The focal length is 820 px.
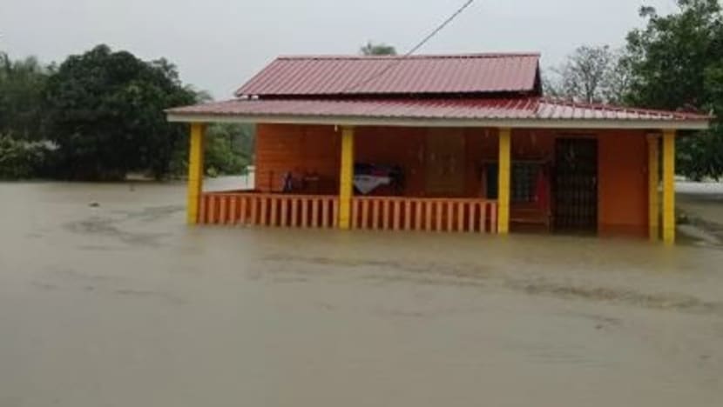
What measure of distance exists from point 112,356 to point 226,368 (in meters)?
0.84

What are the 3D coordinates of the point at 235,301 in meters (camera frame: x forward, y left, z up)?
(7.45, 1.14, -0.89)

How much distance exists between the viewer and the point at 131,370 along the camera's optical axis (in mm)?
5012

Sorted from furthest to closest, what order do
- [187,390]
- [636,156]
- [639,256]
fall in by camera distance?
[636,156] → [639,256] → [187,390]

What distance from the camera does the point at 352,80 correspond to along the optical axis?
18656 millimetres

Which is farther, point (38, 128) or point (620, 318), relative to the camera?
point (38, 128)

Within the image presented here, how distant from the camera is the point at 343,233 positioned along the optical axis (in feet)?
47.2

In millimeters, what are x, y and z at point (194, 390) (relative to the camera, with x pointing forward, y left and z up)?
(4625, 937, -1054)

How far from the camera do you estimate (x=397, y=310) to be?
7.25 m

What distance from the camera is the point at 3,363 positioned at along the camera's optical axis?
5.16 metres

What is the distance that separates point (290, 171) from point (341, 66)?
3.55m

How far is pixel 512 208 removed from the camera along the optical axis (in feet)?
54.3

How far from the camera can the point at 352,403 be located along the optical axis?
450 cm

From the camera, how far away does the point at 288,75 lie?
1938 cm

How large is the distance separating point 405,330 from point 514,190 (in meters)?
10.6

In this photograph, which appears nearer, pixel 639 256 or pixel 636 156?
pixel 639 256

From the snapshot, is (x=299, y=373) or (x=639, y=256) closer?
(x=299, y=373)

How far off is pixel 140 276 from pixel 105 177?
30.9 meters

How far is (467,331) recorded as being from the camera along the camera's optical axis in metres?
6.41

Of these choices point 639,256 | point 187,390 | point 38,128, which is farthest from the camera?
point 38,128

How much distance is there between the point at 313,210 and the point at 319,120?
1810 millimetres

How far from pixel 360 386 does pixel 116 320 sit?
2.61 meters

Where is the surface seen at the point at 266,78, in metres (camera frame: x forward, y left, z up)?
(19.12, 2.19, 2.90)
